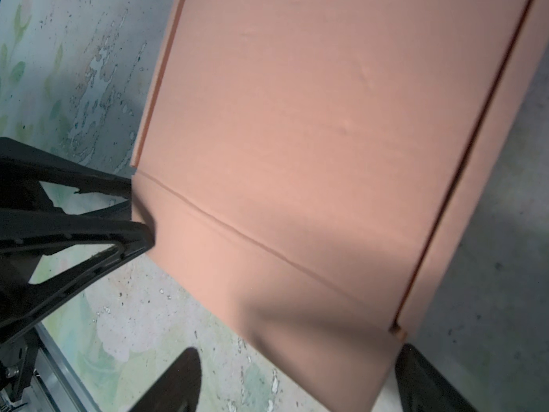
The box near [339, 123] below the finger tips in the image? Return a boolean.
False

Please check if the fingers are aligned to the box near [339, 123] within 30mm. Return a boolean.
False

